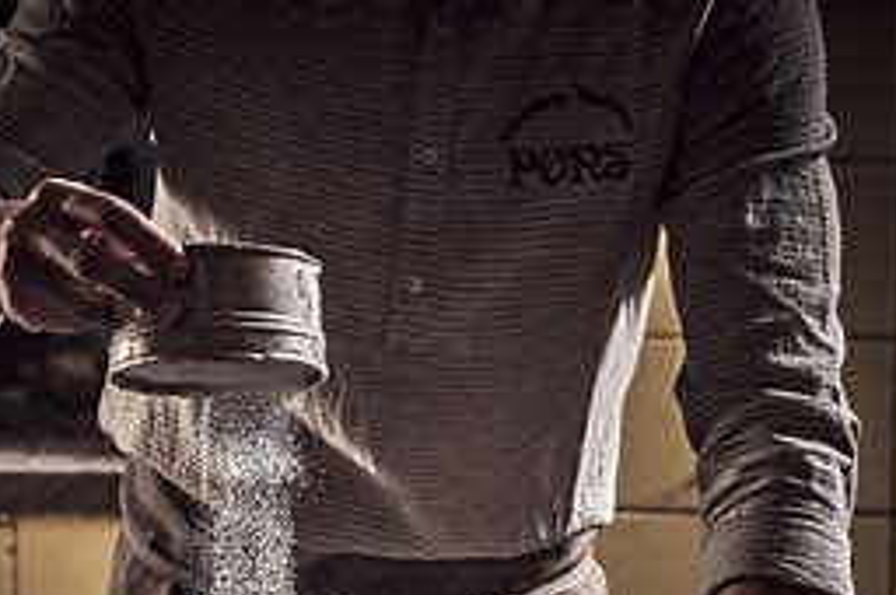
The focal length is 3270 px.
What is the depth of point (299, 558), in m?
2.132
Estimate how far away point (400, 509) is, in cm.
211.5
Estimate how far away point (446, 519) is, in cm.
212.5
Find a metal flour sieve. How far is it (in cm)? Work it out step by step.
Position in the image: (229, 327)
Opposite edges: (110, 372), (320, 295)
Size in the image = sqrt((320 - 110)^2 + (372 - 295)^2) = 224 px
Actual size: about 11.6 cm
Depth = focal length * actual size / size in the image = 3270 * 11.6 / 224 = 169.3 cm
